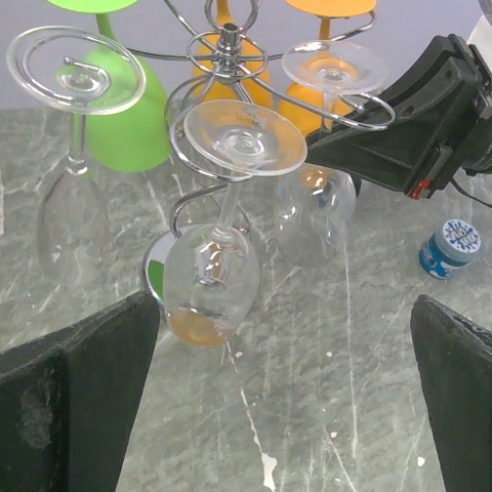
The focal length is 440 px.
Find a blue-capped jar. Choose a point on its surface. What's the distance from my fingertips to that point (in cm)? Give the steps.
Where the fingertips would meet: pixel (284, 301), depth ≈ 14.9 cm
Blue-capped jar: pixel (449, 250), depth ≈ 60.9 cm
Forward = object depth − fingertip depth = 60.9 − 14.9 = 46.0 cm
Right of the fingertips ≈ 20.9 cm
Down from the fingertips ≈ -1.5 cm
Distance = √(forward² + right² + down²) = √(46.0² + 20.9² + (-1.5)²) = 50.5 cm
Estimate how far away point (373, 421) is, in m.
0.517
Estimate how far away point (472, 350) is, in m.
0.096
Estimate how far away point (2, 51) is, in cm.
58.0
